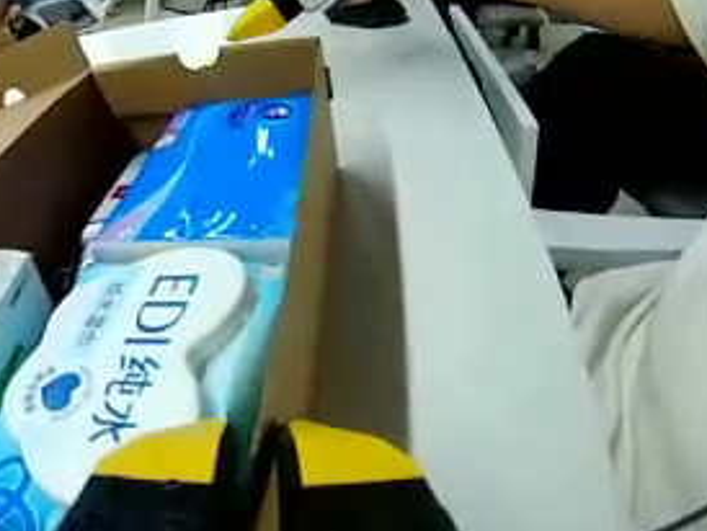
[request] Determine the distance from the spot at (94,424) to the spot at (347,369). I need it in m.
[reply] Estimated: 0.120 m.
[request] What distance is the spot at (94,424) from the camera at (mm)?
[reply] Depth: 141 mm.
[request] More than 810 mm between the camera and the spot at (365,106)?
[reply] nope
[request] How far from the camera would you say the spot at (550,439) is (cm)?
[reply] About 20.2 cm from the camera.
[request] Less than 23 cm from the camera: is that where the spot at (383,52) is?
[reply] nope
